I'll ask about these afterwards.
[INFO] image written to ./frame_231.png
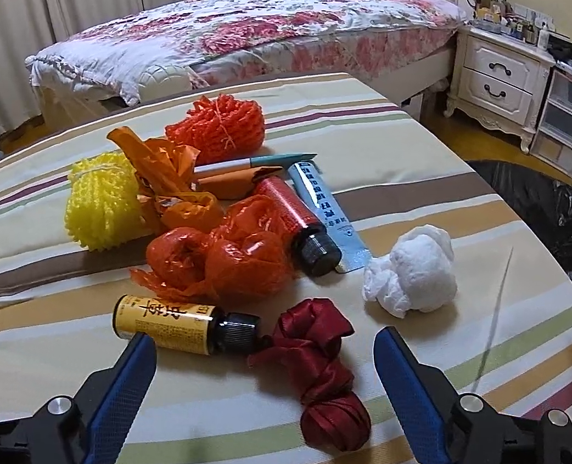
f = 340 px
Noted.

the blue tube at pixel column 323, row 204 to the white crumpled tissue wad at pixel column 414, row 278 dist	3in
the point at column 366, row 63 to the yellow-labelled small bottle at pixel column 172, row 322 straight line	41in
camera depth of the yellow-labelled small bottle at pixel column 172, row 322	6in
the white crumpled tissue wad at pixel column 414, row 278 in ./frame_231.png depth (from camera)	6in
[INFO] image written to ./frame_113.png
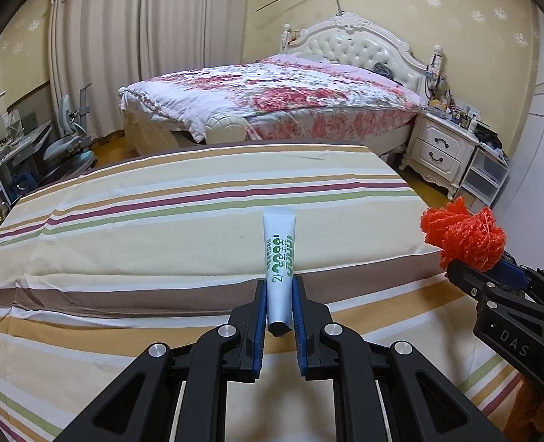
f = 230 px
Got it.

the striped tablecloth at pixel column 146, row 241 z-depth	8in
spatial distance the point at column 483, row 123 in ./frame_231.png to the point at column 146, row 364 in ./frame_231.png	78in
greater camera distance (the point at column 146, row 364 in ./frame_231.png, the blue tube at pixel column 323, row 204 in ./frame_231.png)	The blue tube at pixel column 323, row 204 in ./frame_231.png
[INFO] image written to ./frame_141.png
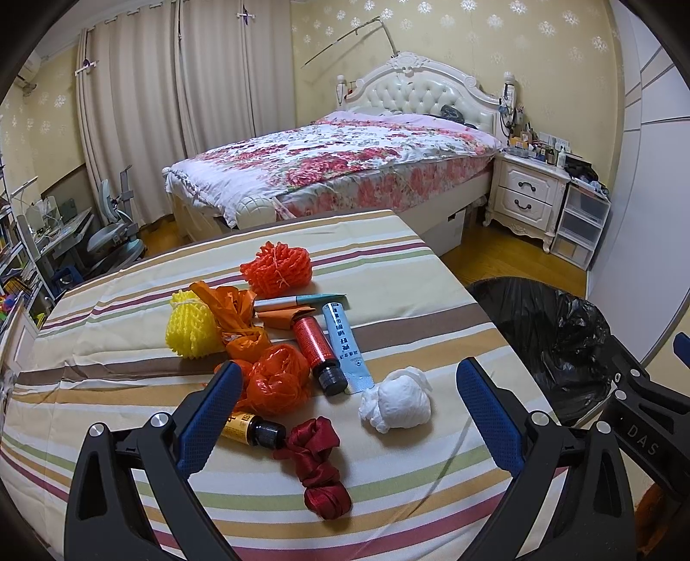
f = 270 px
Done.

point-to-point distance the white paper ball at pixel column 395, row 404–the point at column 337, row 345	3in
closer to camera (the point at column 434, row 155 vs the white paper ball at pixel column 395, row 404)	The white paper ball at pixel column 395, row 404
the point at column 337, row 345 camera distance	9in
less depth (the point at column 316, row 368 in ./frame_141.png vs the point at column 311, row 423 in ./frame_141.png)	The point at column 311, row 423 in ./frame_141.png
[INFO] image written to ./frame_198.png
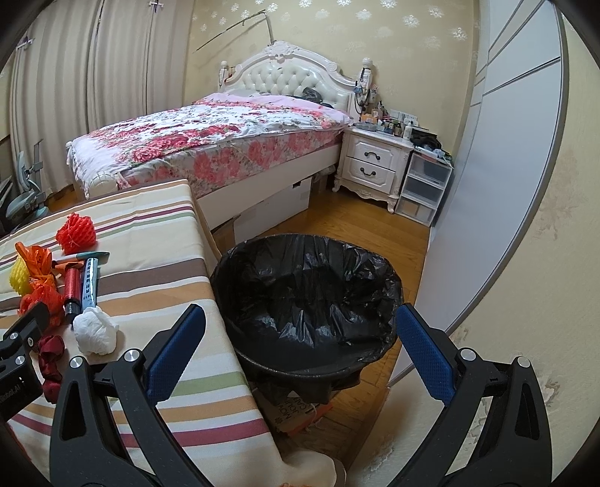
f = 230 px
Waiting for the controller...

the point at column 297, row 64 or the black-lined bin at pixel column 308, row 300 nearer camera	The black-lined bin at pixel column 308, row 300
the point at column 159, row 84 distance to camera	80in
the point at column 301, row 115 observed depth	51in
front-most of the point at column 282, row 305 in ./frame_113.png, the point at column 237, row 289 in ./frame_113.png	The point at column 282, row 305 in ./frame_113.png
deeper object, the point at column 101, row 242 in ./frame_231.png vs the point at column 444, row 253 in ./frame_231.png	The point at column 101, row 242 in ./frame_231.png
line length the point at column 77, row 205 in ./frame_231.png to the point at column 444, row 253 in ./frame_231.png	8in
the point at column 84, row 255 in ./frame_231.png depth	8in
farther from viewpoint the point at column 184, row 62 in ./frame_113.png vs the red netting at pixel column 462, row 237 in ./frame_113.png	The point at column 184, row 62 in ./frame_113.png
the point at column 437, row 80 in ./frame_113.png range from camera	51in
